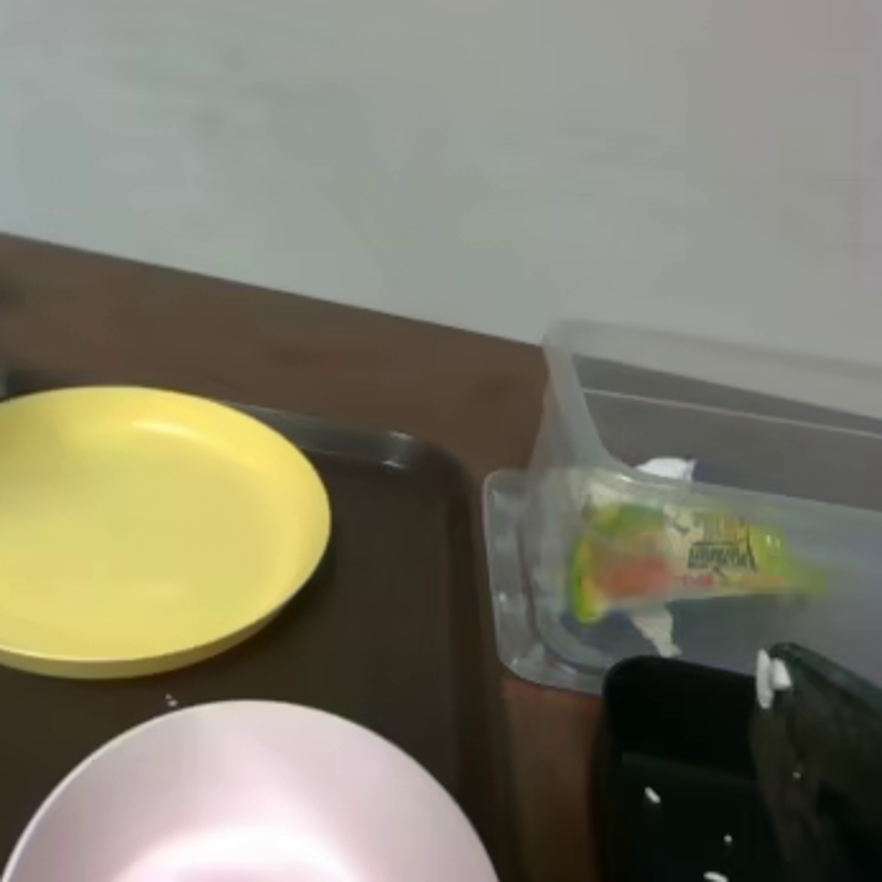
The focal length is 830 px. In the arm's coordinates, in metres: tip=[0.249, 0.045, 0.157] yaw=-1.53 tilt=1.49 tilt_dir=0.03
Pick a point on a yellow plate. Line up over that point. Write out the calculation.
Yellow plate: pixel (108, 513)
Where the gripper would land: below the image
Gap right in the image ≈ -0.084 m
Gap up in the image ≈ 0.238 m
Image right, in the arm's axes = (cos(yaw), sin(yaw)) = (cos(-1.53), sin(-1.53)) = (0.041, -0.999)
Image up, in the arm's axes = (-sin(yaw), cos(yaw)) = (0.999, 0.041)
Move = gap right · image right + gap up · image up = -0.084 · (0.041, -0.999) + 0.238 · (0.999, 0.041) = (0.234, 0.094) m
New position = tip + move = (0.249, 0.045) + (0.234, 0.094) = (0.483, 0.139) m
Distance to move = √(0.234² + 0.094²) = 0.252 m
Lined up before moving (within 0.02 m)? 0.252 ≥ 0.02, so no
